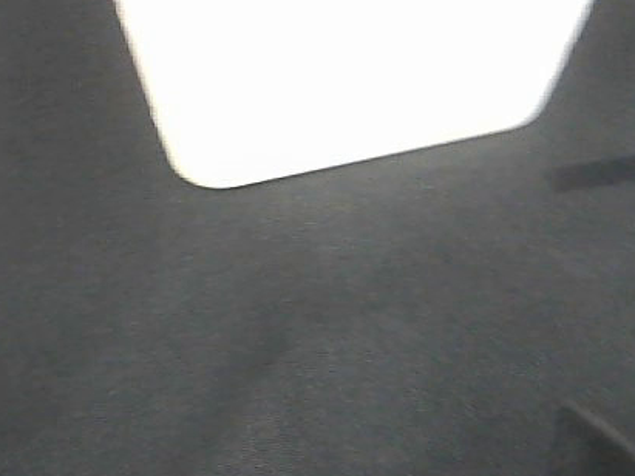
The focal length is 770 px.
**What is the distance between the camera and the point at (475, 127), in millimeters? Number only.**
442

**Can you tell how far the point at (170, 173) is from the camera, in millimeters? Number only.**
439

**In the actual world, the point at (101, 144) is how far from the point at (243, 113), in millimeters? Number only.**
114

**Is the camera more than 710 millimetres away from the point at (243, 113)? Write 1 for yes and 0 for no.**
0

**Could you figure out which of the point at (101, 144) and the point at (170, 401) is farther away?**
point at (101, 144)

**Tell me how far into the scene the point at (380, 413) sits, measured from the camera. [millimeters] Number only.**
358

